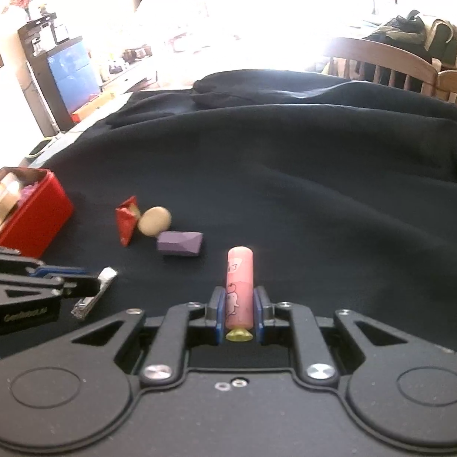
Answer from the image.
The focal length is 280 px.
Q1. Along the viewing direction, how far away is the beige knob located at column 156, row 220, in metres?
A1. 0.247

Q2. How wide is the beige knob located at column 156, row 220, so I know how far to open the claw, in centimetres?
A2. 3.2

